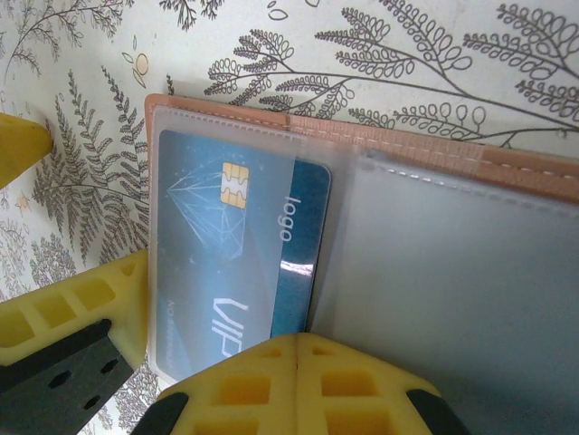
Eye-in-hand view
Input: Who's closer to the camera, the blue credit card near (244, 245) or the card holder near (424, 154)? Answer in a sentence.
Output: It's the card holder.
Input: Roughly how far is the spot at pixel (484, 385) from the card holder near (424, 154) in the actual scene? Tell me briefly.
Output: Somewhere around 5.0 centimetres.
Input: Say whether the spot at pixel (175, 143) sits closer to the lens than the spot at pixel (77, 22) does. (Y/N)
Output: Y
